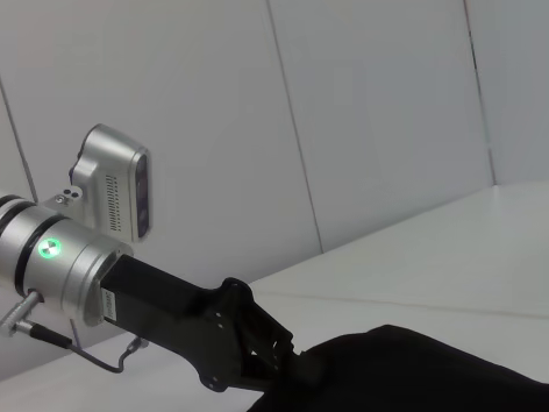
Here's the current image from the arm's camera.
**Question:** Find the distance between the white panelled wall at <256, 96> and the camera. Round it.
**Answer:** 40 inches.

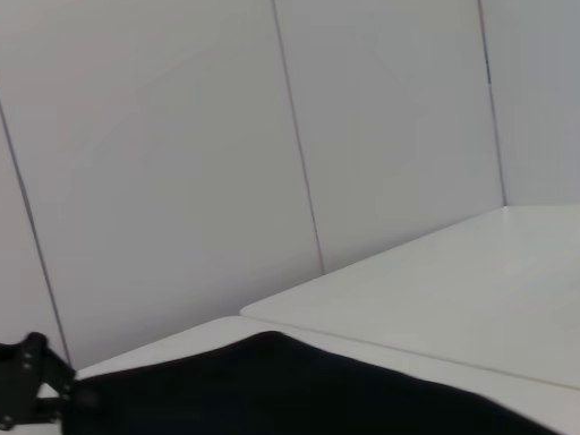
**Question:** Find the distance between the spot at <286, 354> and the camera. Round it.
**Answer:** 27 inches.

